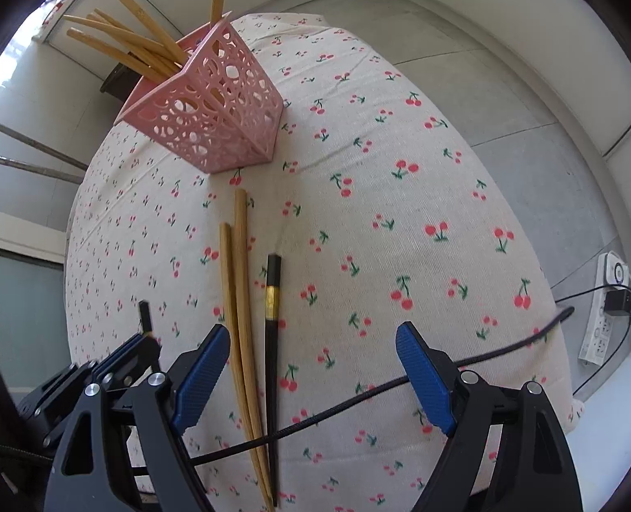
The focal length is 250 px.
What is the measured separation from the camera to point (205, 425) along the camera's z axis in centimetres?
15.5

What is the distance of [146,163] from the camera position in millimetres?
243

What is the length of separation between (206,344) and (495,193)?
176mm

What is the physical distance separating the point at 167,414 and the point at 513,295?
0.561 ft

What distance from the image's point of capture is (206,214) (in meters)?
0.19

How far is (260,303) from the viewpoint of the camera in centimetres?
15.9

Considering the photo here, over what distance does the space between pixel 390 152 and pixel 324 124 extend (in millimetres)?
57

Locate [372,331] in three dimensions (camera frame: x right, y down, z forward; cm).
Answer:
(3.2, 4.2, 13.4)

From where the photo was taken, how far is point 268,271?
0.16 metres

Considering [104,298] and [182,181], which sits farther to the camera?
[104,298]

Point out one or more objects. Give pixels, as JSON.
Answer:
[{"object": "black cable", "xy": [359, 397]}]

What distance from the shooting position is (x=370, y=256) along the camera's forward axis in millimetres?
143

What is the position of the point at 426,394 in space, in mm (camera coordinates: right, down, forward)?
(41, 50, 75)

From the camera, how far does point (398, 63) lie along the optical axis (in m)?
0.46

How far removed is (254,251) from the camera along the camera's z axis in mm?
168

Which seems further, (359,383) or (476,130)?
(476,130)

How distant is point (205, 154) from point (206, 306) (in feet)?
0.38

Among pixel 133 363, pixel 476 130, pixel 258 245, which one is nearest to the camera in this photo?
pixel 133 363
